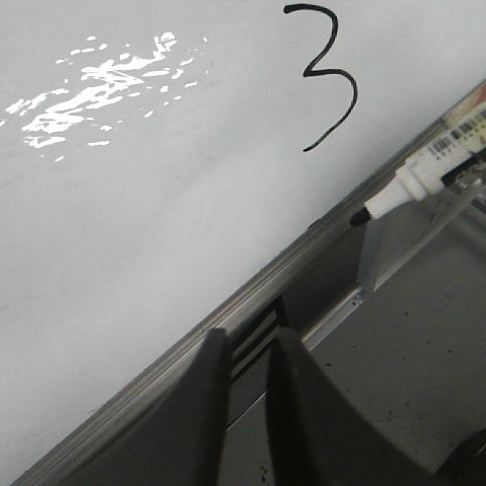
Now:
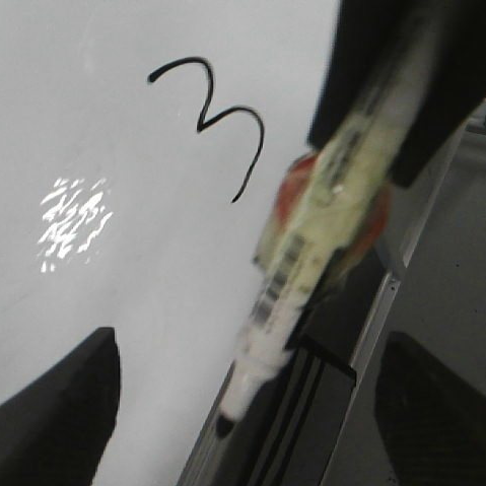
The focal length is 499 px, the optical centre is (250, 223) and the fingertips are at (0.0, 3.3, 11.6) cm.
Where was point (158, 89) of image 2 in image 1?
[288, 23]
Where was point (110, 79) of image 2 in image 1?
out of view
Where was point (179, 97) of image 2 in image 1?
[301, 39]
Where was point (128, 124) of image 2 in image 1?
[251, 39]
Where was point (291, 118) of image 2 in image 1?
[377, 106]
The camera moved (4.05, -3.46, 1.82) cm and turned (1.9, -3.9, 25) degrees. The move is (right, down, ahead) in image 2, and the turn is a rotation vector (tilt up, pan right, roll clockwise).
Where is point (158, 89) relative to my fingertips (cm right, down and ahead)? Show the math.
Same point in image 1: (288, 23)
Lens distortion: small
With the camera's turn undone = (288, 23) rotated by (-1.9, 3.9, -25) degrees = (237, 37)
Parallax in x = 237 − 158 = 79 px
Pixels from centre = 237 − 250 = -13 px
Depth = (focal length × move right − pixels from centre × move ahead) / parallax = (499 × 4.05 − (-13) × 1.82) / 79 = (2020.95 − (-23.66)) / 79 = 2044.61 / 79 = 25.9 cm
Right of the camera = (x − centre x) × depth / focal length = (158 − 250) × 25.9 / 499 = -4.8 cm
Down from the camera = (y − centre y) × depth / focal length = (89 − 223) × 25.9 / 499 = -7.0 cm
From the fingertips = (right, down, depth) − fingertips = (-4.8, -7.0, 25.9) − (0.0, 3.3, 11.6) = (-4.8, -10.3, 14.3) cm
Between the fingers? no
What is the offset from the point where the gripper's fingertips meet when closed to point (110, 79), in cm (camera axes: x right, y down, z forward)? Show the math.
Same point in image 1: out of view, so can't triangulate
Depth ≈ 24.9 cm
Right of the camera = (x − centre x) × depth / focal length = (110 − 250) × 24.9 / 499 = -7.0 cm
Down from the camera = (y − centre y) × depth / focal length = (79 − 223) × 24.9 / 499 = -7.2 cm
From the fingertips = (right, down, depth) − fingertips = (-7.0, -7.2, 24.9) − (0.0, 3.3, 11.6) = (-7.0, -10.5, 13.3) cm
Between the fingers? no
